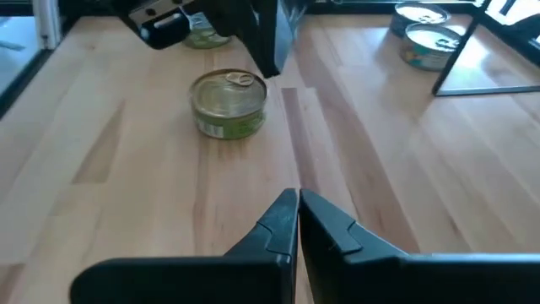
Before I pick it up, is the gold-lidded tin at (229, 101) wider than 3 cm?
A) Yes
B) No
A
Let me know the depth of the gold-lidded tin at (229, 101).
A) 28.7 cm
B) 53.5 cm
A
